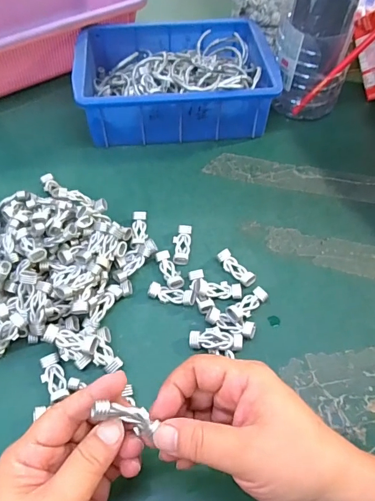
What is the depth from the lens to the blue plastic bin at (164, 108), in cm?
51.7
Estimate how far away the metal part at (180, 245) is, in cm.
40.3
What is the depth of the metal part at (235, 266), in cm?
38.5
